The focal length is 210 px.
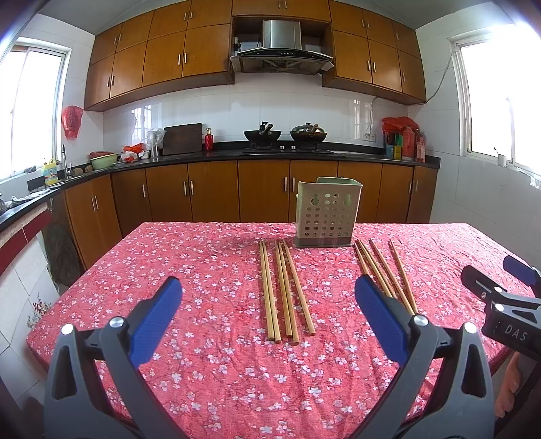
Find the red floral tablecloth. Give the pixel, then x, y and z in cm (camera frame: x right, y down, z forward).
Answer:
(189, 270), at (-14.4, 8.9, 34.7)

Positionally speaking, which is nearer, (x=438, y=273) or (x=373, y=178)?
(x=438, y=273)

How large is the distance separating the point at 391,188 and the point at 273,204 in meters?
1.027

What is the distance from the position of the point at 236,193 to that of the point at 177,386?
1.408 m

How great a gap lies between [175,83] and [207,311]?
191.3 cm

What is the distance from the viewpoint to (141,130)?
1.743 metres

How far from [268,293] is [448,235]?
597 mm

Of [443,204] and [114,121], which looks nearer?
[443,204]

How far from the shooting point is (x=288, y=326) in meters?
0.233

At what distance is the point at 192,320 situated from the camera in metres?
0.238

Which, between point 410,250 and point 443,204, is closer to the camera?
point 410,250

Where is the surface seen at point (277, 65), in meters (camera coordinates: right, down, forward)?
(0.067, -1.363, 1.452)

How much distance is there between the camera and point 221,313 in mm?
257

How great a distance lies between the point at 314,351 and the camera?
199mm

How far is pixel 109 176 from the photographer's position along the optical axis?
4.407 feet

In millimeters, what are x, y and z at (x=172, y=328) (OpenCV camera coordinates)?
(-125, 139, 221)

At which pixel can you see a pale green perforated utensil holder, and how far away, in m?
[326, 210], 0.404 m

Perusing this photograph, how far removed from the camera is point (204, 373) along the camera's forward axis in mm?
167

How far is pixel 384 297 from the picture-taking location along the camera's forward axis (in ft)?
0.270
